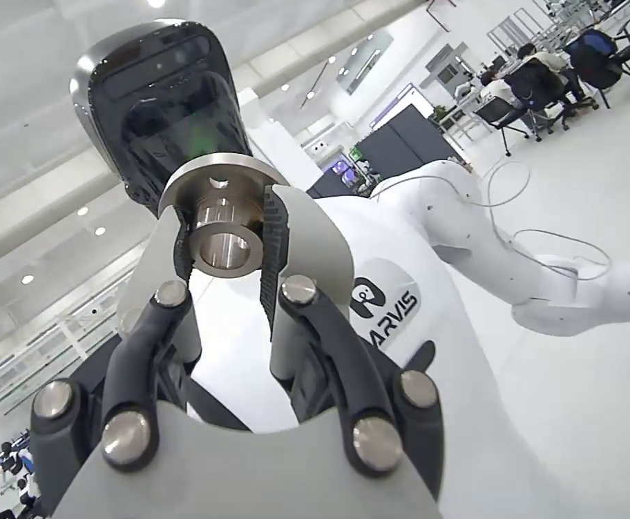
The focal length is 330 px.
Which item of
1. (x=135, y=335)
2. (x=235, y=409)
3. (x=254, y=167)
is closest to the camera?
(x=135, y=335)

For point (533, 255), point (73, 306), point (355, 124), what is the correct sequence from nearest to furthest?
point (533, 255), point (73, 306), point (355, 124)

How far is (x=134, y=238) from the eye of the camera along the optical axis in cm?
583.9

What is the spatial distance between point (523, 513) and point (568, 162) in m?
3.925

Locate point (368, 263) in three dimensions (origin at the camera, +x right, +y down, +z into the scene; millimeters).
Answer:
(43, 4, 310)

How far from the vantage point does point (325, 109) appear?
7022 millimetres

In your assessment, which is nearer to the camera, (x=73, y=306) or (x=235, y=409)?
(x=235, y=409)

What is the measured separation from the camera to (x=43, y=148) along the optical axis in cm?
370.9

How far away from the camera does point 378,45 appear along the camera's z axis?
6.554m

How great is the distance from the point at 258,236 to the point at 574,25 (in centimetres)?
687.3

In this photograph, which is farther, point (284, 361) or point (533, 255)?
point (533, 255)

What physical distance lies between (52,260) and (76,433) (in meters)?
6.706

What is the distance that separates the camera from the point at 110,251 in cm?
576.2

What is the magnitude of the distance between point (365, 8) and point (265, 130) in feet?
11.529

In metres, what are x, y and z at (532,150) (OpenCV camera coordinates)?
(2.597, -1.314, 4.230)

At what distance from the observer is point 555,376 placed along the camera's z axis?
163.2 cm

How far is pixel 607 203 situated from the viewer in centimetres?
249.2

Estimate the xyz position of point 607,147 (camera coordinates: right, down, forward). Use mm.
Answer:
(2542, -966, 3065)

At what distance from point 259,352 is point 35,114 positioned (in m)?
4.782

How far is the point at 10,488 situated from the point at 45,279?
3.052 meters

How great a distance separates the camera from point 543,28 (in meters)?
5.472

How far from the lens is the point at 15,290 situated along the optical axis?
4.875 m
